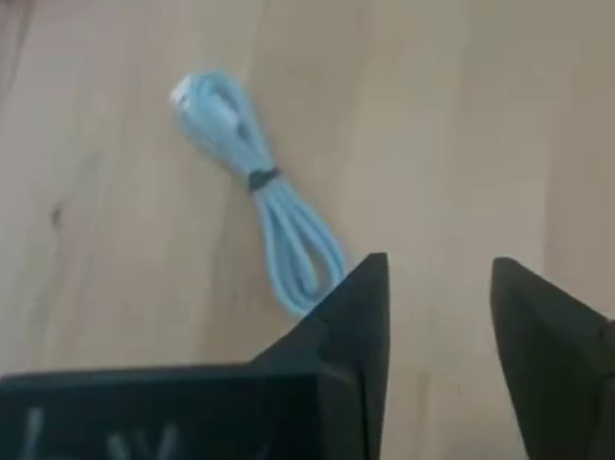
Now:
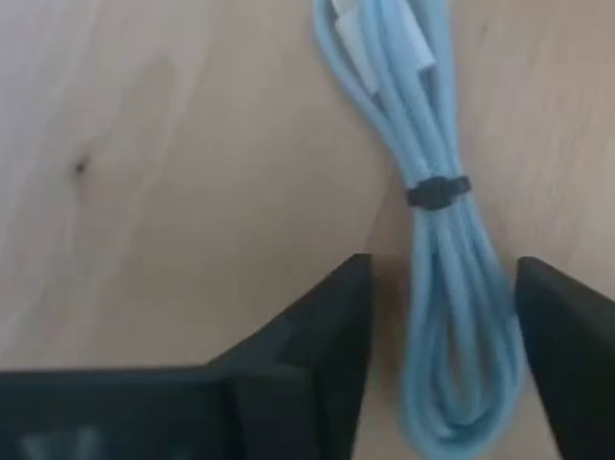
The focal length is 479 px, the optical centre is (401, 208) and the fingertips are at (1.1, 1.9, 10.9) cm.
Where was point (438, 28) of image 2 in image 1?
[241, 105]
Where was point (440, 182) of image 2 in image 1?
[260, 174]
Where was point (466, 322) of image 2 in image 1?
[293, 243]
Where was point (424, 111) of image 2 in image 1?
[241, 144]
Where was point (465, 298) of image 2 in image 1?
[293, 231]
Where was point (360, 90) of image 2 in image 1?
[211, 144]
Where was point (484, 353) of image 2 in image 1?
[315, 257]
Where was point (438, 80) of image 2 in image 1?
[249, 130]
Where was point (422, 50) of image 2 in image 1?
[237, 119]
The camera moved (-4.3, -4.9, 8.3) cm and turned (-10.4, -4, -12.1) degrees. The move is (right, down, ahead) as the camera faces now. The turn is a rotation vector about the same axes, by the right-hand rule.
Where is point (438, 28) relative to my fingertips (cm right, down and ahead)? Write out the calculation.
Same point in image 1: (241, 105)
Lens distortion: small
With the camera's turn undone = (241, 105) rotated by (10.4, 4, 12.1) degrees = (304, -17)
Shift in x = 304 - 438 = -134 px
Pixels from centre = 304 - 401 = -97 px
Depth = (focal length * move right - pixels from centre * move ahead) / shift = (479 * (-4.3) - (-97) * 8.3) / (-134) = (-2059.7 - (-805.1)) / (-134) = -1254.6 / (-134) = 9.4 cm
Right of the camera = (x - centre x) * depth / focal length = (438 - 401) * 9.4 / 479 = 0.7 cm
Down from the camera = (y - centre y) * depth / focal length = (28 - 208) * 9.4 / 479 = -3.5 cm
From the fingertips = (right, down, depth) - fingertips = (0.7, -3.5, 9.4) - (1.1, 1.9, 10.9) = (-0.4, -5.4, -1.5) cm
Would closing now pinch that exact spot? no
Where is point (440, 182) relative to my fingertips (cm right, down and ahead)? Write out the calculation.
Same point in image 1: (260, 174)
Lens distortion: small
With the camera's turn undone = (260, 174) rotated by (10.4, 4, 12.1) degrees = (311, 60)
Shift in x = 311 - 440 = -129 px
Pixels from centre = 311 - 401 = -90 px
Depth = (focal length * move right - pixels from centre * move ahead) / shift = (479 * (-4.3) - (-90) * 8.3) / (-129) = (-2059.7 - (-747)) / (-129) = -1312.7 / (-129) = 10.2 cm
Right of the camera = (x - centre x) * depth / focal length = (440 - 401) * 10.2 / 479 = 0.8 cm
Down from the camera = (y - centre y) * depth / focal length = (182 - 208) * 10.2 / 479 = -0.6 cm
From the fingertips = (right, down, depth) - fingertips = (0.8, -0.6, 10.2) - (1.1, 1.9, 10.9) = (-0.3, -2.5, -0.7) cm
Would closing now pinch that exact spot? no
